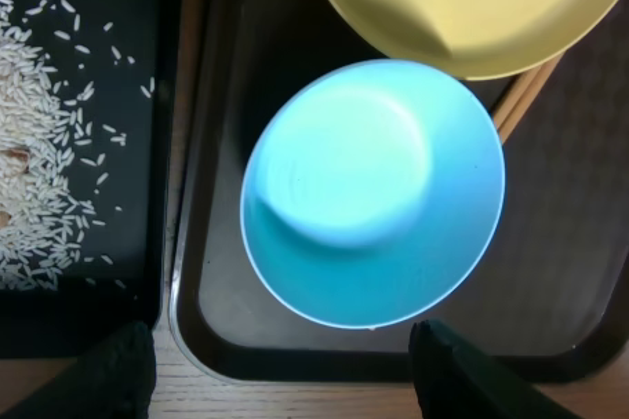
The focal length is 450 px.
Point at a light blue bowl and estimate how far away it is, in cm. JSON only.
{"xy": [375, 182], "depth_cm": 23.7}
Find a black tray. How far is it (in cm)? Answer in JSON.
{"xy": [608, 148], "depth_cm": 26.6}
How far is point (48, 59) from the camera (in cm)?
19.3
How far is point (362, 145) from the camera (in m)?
0.229
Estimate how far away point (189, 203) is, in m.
0.218
